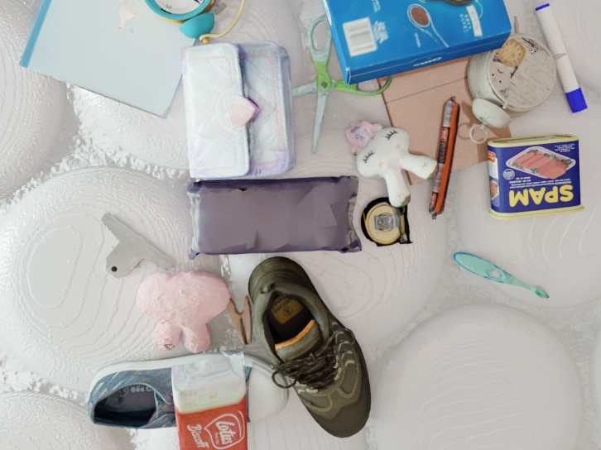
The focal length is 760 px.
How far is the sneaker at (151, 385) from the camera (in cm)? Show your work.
Edges: (87, 407), (287, 391)
True size across the line of sight ≈ 23.5 cm
Apparent size = √((287 − 87)² + (407 − 391)²) = 201 px
Distance = focal length × true size ÷ apparent size = 760 × 23.5 ÷ 201 = 88.9 cm
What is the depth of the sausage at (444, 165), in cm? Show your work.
Edges: (453, 97), (435, 218)
True size across the line of sight ≈ 15.1 cm
Apparent size = √((453 − 435)² + (218 − 97)²) = 122 px
Distance = focal length × true size ÷ apparent size = 760 × 15.1 ÷ 122 = 94.1 cm
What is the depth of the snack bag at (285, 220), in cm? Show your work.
Edges: (192, 218), (352, 213)
True size across the line of sight ≈ 19.1 cm
Apparent size = √((352 − 192)² + (218 − 213)²) = 160 px
Distance = focal length × true size ÷ apparent size = 760 × 19.1 ÷ 160 = 90.7 cm
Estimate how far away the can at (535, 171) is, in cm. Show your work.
Edges: (488, 176), (580, 176)
True size across the line of sight ≈ 11.3 cm
Apparent size = 580 − 488 = 92 px
Distance = focal length × true size ÷ apparent size = 760 × 11.3 ÷ 92 = 93.3 cm
